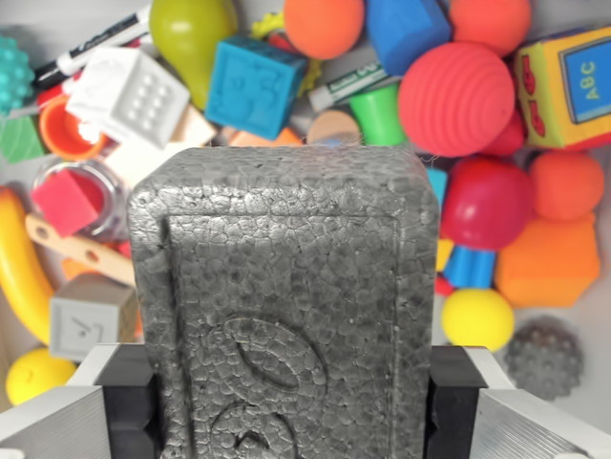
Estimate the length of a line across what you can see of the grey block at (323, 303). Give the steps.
Actual span: about 5.1 cm
Edges: (141, 303), (431, 303)
Span in the image = 431 - 141 = 290 px
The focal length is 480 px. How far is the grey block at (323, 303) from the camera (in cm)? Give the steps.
Depth = focal length * actual span / span in the image = 480 * 5.1 / 290 = 8.4 cm
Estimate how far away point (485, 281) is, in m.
0.433
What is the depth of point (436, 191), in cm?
38.4
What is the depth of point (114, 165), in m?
0.414
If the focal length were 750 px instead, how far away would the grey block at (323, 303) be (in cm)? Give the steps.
Depth = focal length * actual span / span in the image = 750 * 5.1 / 290 = 13.2 cm
